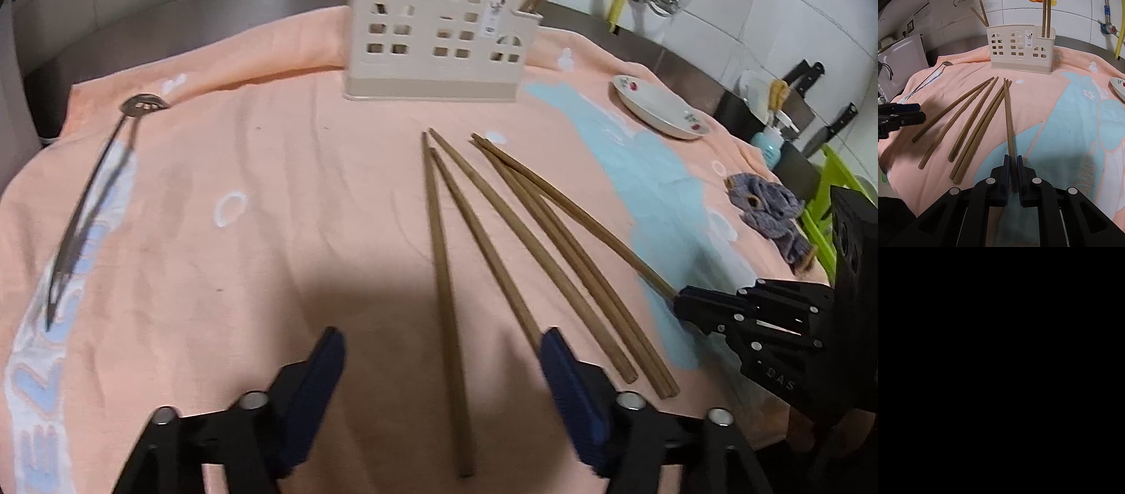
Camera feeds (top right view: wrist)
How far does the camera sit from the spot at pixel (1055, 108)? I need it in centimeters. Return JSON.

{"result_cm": 18.6}

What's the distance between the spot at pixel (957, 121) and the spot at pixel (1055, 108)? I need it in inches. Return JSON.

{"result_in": 6.6}

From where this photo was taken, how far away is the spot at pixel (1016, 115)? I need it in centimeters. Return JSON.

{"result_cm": 18.3}

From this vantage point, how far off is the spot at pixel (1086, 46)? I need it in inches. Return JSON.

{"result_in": 10.2}

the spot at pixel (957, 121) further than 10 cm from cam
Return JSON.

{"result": true}

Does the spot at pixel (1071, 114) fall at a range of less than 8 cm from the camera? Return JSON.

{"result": false}

